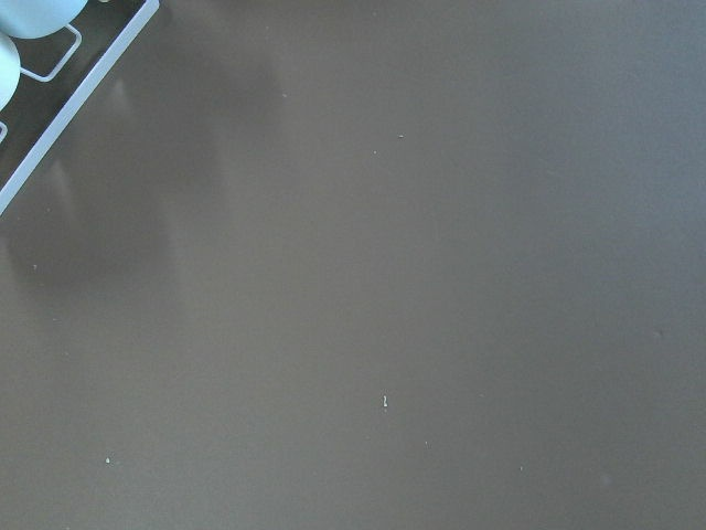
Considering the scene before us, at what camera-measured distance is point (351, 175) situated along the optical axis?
36.9cm

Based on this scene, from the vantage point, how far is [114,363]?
0.37 meters

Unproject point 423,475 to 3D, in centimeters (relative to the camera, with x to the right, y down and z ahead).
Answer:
(5.0, 14.8, 36.7)

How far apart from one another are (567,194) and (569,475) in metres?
0.20

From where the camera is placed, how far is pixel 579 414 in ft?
1.20

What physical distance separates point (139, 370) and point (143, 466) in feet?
0.23

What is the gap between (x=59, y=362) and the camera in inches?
14.67

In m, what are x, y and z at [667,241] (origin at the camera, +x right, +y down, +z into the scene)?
(0.224, -0.019, 0.364)

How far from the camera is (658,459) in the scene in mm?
363

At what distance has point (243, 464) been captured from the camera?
369 millimetres

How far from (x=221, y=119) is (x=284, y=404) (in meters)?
0.21

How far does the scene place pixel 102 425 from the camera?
0.37 metres

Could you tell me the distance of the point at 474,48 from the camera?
0.37 meters

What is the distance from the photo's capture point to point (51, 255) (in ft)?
1.23

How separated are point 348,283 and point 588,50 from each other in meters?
0.24

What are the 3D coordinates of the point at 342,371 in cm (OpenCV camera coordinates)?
(-0.8, 7.4, 36.8)

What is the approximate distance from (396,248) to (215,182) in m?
0.14

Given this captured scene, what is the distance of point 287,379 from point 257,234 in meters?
0.11
